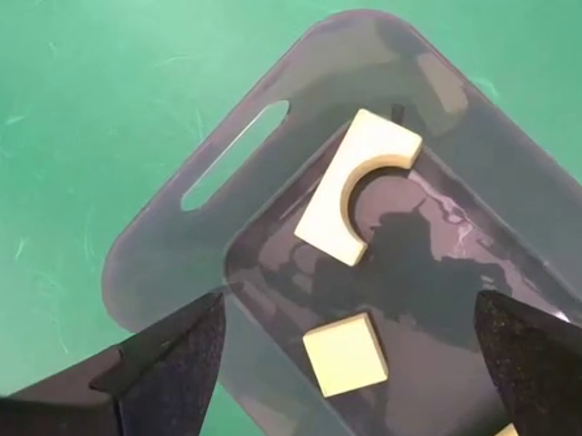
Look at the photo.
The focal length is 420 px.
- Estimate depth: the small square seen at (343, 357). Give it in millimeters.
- Depth: 189 mm.
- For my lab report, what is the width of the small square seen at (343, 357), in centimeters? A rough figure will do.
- 3 cm, roughly.
